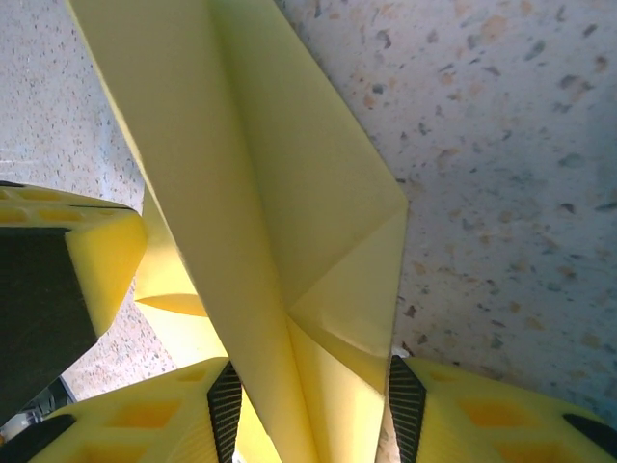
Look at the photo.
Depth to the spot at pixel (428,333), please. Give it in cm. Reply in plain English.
9.0 cm from the camera.
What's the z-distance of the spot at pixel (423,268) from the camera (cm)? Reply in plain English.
I'd say 8.8 cm.
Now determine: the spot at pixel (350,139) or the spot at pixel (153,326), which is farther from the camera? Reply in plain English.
The spot at pixel (153,326), it's more distant.
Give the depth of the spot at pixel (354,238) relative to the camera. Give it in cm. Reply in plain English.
Looks like 9.7 cm.
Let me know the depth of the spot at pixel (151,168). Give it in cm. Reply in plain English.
Looks like 7.7 cm.
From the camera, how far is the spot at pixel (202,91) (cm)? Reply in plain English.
Roughly 9.4 cm.
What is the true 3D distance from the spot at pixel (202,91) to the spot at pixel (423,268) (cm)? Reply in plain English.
roughly 6.9 cm
